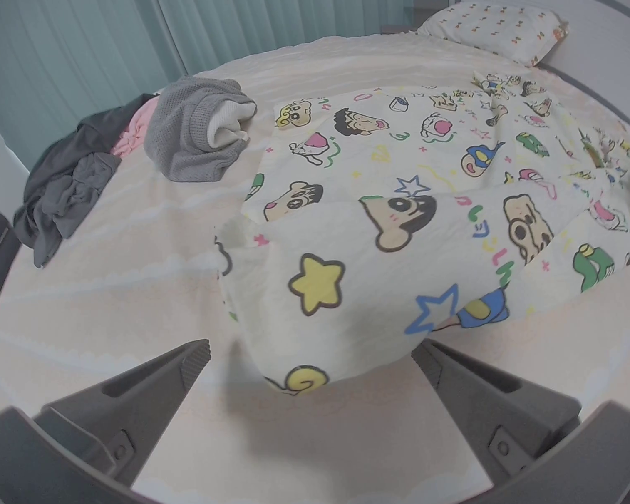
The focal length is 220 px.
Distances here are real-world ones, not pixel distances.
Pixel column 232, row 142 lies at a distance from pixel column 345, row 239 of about 21.5 centimeters.
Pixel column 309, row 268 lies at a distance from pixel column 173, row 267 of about 12.8 centimeters.
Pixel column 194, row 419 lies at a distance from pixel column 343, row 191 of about 17.3 centimeters.
